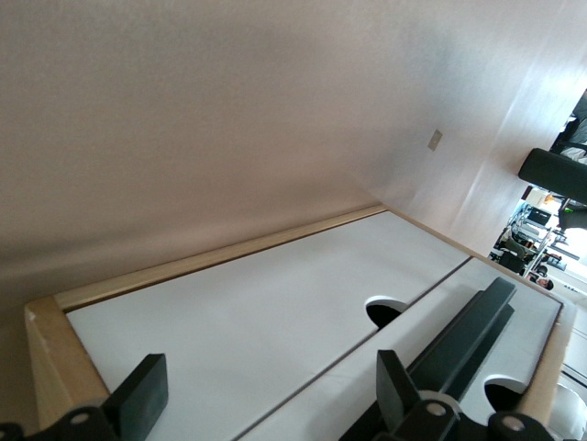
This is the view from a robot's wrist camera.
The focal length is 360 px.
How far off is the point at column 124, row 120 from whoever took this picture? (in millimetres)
166
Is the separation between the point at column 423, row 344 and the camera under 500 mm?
yes
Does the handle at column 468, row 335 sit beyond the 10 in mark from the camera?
no
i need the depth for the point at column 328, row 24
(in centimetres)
22.8
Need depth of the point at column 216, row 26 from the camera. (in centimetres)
17.6
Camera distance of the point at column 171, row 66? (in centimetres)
17.0
